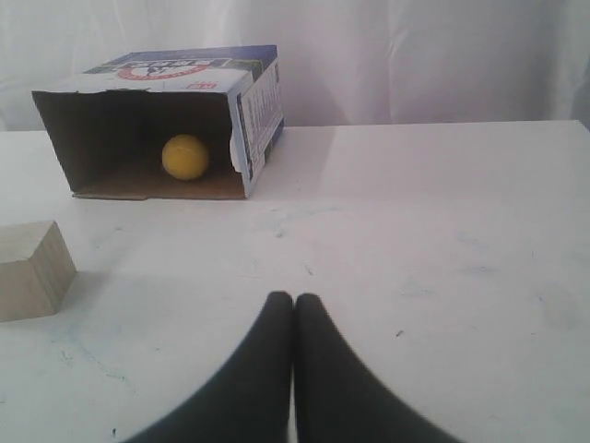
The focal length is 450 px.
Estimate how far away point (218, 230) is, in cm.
50.0
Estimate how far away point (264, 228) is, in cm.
49.5
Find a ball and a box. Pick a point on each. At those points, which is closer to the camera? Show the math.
Ball: at (185, 154), depth ≈ 58.5 cm
Box: at (112, 117), depth ≈ 66.1 cm
Comparison: 58.5 < 66.1
Answer: ball
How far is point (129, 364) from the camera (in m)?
0.350
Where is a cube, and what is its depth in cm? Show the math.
Location: (38, 269)
Edge pixels: (38, 222), (38, 317)
Size in the image = 317 - 222 = 95 px
Actual size ≈ 8.3 cm
Distance from the camera = focal length * actual size / size in the image = 450 * 8.3 / 95 = 39.3 cm
